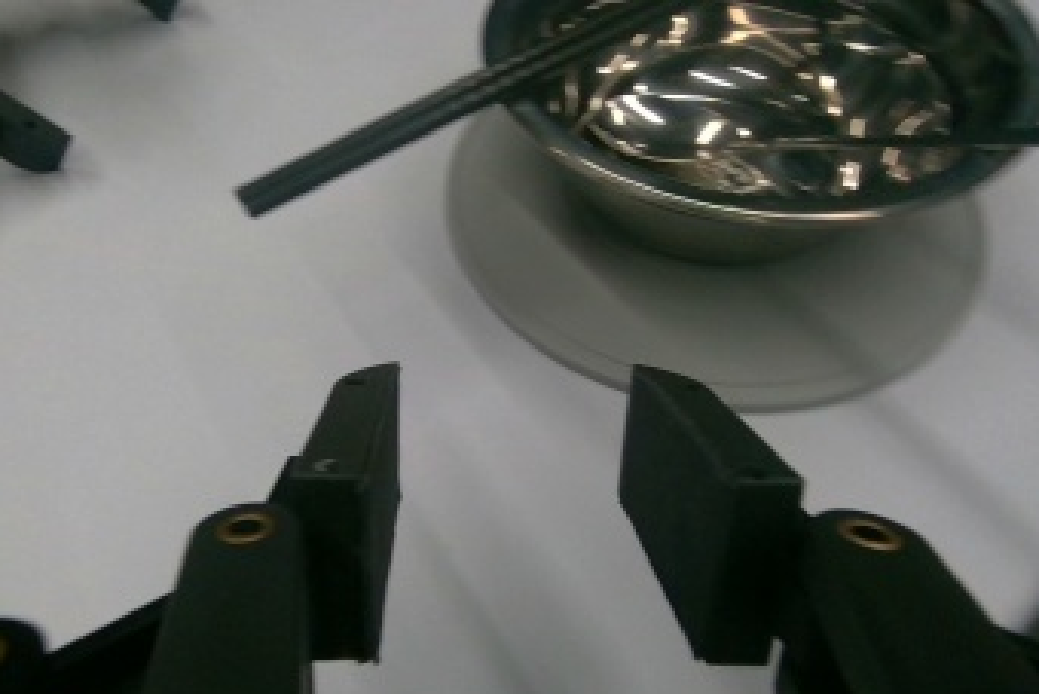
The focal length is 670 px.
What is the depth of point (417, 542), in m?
0.156
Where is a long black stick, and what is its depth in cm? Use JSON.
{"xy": [414, 114], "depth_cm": 15.3}
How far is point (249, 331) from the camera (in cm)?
19.2
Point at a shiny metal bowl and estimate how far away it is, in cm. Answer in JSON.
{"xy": [783, 126], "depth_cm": 20.8}
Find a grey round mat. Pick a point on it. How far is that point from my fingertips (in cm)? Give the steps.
Where the fingertips would meet: at (500, 405), depth ≈ 11.2 cm
Grey round mat: at (722, 325), depth ≈ 17.8 cm
Forward = object depth − fingertip depth = 17.8 − 11.2 = 6.6 cm
Right of the fingertips ≈ 6.5 cm
Down from the fingertips ≈ -1.7 cm
Total distance = √(forward² + right² + down²) = √(6.6² + 6.5² + (-1.7)²) = 9.4 cm
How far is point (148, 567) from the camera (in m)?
0.156
